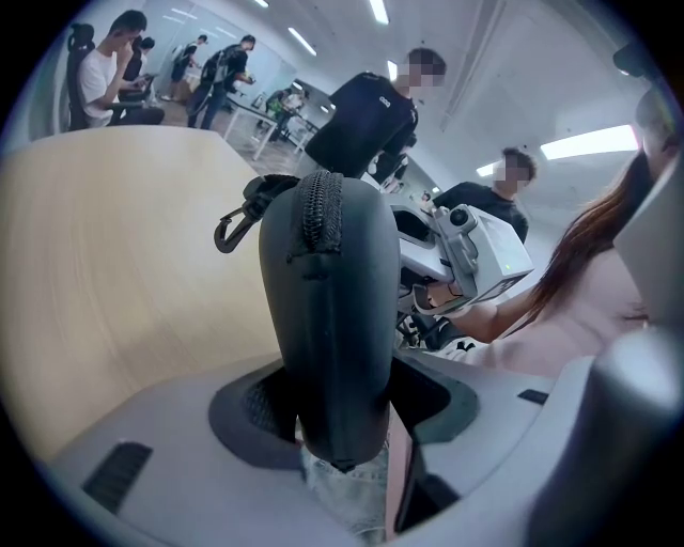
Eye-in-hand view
Q: Guess how far the spot at (x=258, y=316) is from the lens. I need it in cm. Number only.
A: 25.0
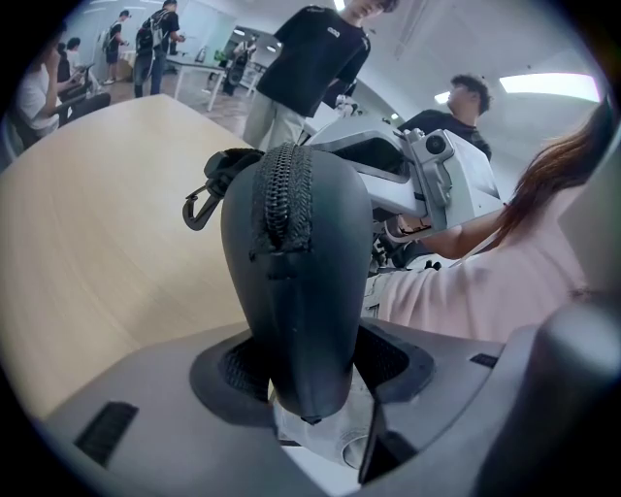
Q: Guess how far the spot at (x=424, y=177) is from the lens. I need it in cm. Number only.
A: 10.4
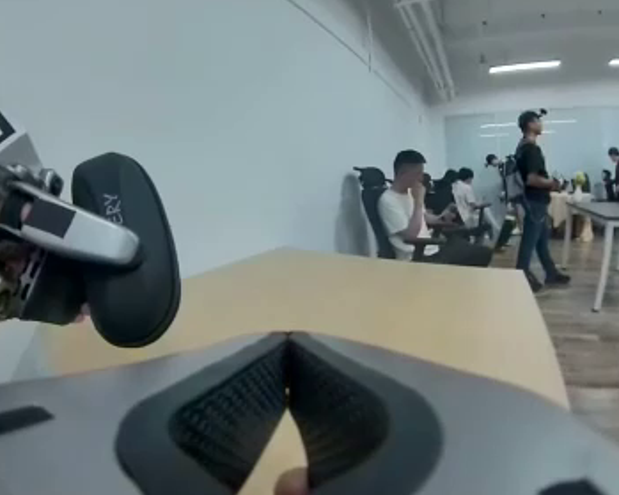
Q: Guess how far the spot at (x=460, y=139) is from the lens. I need it in cm. Number only.
A: 436.5
